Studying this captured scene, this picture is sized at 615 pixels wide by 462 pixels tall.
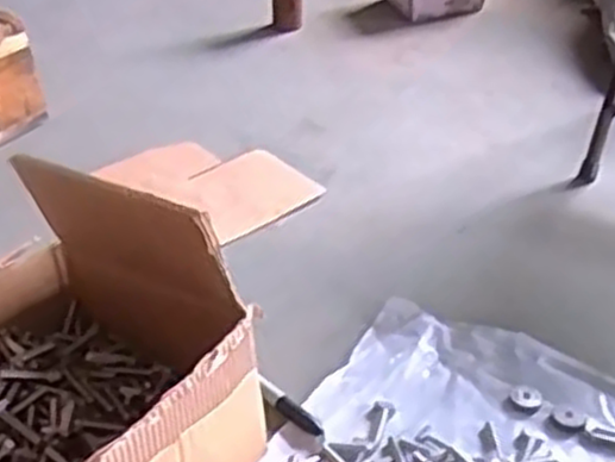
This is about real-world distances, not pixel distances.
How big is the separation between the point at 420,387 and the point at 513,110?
660 mm

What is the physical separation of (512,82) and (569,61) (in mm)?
145

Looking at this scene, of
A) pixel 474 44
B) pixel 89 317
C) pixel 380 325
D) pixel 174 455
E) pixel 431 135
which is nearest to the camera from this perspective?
pixel 174 455

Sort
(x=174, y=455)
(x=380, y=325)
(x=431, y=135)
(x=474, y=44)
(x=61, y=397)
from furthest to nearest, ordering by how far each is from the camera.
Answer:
(x=474, y=44) → (x=431, y=135) → (x=380, y=325) → (x=61, y=397) → (x=174, y=455)

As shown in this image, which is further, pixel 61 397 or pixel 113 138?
pixel 113 138

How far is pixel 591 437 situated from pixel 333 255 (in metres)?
0.40

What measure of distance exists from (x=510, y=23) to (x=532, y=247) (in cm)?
71.7

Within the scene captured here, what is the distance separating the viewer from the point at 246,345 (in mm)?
768

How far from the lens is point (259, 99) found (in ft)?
4.86

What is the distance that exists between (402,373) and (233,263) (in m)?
0.27

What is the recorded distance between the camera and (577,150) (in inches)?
52.34

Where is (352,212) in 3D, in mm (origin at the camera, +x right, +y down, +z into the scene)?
(61, -25, 1215)

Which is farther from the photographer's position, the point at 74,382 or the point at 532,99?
the point at 532,99

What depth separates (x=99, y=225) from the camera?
78.8 cm

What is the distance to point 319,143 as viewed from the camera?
1375 mm

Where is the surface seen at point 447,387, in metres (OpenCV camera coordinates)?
(0.146, 0.162, 0.943)

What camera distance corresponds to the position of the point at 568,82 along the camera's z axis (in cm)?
153.4

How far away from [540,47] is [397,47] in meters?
0.26

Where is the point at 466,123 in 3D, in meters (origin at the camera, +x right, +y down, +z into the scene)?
(0.250, -0.169, 1.420)

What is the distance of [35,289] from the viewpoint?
0.88 m

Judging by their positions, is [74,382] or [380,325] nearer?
[74,382]

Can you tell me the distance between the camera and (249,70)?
157.1 centimetres

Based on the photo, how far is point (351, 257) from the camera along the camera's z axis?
1.14m
